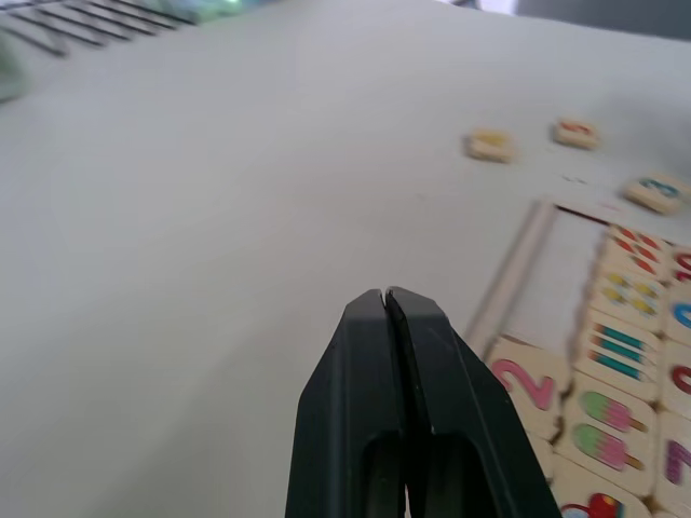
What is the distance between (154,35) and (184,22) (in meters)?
0.056

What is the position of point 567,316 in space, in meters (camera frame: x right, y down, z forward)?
(0.092, 0.025, 0.178)

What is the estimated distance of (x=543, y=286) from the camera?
0.192 meters

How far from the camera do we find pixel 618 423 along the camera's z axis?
0.143m

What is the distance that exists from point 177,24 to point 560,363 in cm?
52.2

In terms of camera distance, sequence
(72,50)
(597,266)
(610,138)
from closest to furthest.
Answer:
(597,266)
(610,138)
(72,50)

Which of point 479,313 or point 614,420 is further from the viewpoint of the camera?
point 479,313

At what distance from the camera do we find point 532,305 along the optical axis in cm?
18.3

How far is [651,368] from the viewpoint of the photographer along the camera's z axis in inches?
6.30

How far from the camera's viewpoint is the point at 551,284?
19.3 centimetres

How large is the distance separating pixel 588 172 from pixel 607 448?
199mm

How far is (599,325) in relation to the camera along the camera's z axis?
175 millimetres

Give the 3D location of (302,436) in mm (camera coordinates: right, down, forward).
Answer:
(-6, 26, 61)

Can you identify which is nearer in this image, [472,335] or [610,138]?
[472,335]

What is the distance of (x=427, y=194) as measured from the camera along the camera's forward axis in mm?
245

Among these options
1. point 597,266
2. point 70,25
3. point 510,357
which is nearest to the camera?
point 510,357

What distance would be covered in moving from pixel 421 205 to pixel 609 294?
0.101m

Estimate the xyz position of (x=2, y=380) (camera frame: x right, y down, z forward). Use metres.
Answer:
(-0.119, 0.042, 0.145)

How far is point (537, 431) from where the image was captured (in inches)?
5.50

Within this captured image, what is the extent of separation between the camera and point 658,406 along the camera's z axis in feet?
0.487

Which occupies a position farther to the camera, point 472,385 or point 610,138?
point 610,138

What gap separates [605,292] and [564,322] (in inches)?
1.21
